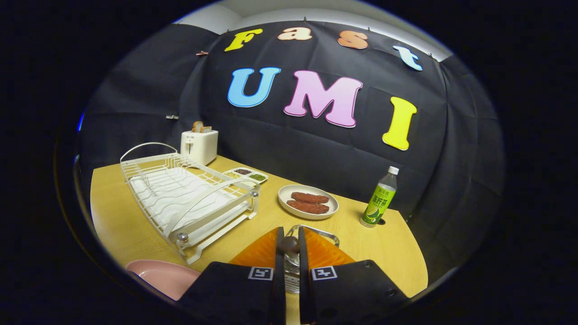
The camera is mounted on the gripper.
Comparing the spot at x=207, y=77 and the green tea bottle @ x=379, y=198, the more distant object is the spot at x=207, y=77.
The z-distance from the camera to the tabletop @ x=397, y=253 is 9 in.
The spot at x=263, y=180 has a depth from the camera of 21 in.
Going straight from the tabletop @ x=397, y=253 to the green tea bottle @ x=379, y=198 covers 7 in.
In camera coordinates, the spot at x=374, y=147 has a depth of 23 in.
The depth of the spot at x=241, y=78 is 25 in.
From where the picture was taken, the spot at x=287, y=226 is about 13 in away.
